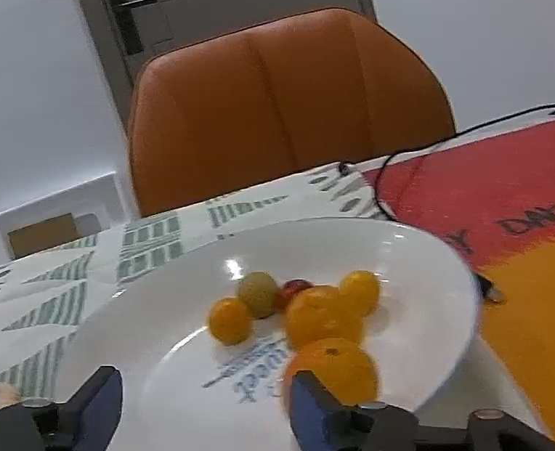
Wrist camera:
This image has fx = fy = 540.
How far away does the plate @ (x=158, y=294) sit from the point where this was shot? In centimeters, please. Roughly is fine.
32 cm
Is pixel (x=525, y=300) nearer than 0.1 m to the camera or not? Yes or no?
no
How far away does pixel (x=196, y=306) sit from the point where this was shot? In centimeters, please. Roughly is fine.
32 cm
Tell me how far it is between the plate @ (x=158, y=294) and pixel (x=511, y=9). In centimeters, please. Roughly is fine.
96 cm
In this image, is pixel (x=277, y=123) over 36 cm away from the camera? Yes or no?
yes
